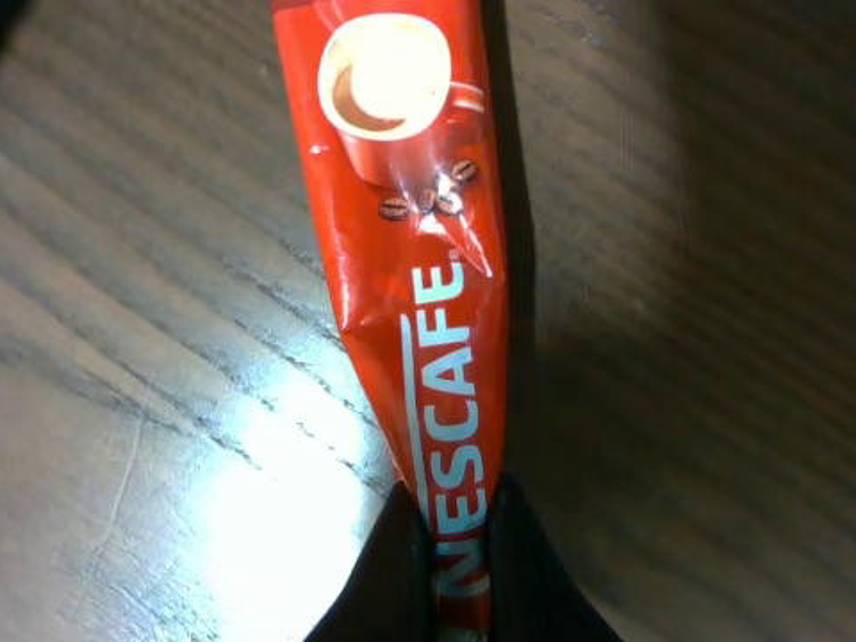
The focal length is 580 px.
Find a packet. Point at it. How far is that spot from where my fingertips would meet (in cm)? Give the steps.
Where the fingertips would meet: at (443, 531), depth ≈ 9.5 cm
Packet: at (384, 56), depth ≈ 7.8 cm
Forward = object depth - fingertip depth = 7.8 - 9.5 = -1.7 cm
Right of the fingertips ≈ -0.8 cm
Down from the fingertips ≈ -7.1 cm
Total distance = √(forward² + right² + down²) = √((-1.7)² + (-0.8)² + (-7.1)²) = 7.3 cm
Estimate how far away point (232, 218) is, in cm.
9.7
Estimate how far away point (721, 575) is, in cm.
9.6
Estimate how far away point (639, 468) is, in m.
0.095
